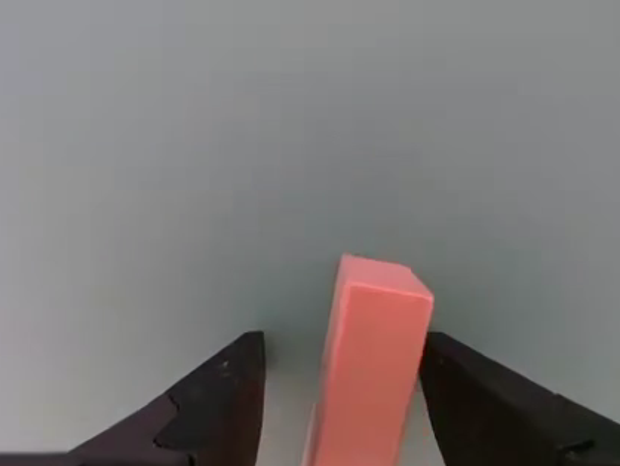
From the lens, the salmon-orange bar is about 0.08 m away.
